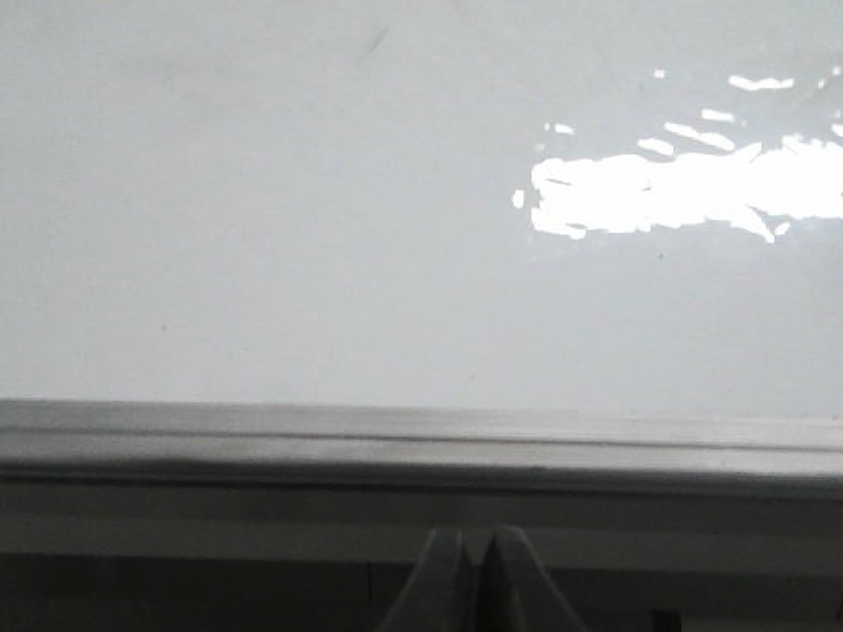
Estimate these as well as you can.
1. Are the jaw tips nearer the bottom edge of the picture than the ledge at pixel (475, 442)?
yes
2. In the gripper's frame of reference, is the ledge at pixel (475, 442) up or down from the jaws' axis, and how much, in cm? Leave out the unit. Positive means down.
3.9
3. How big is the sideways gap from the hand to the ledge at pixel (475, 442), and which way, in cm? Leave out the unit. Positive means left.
-0.2
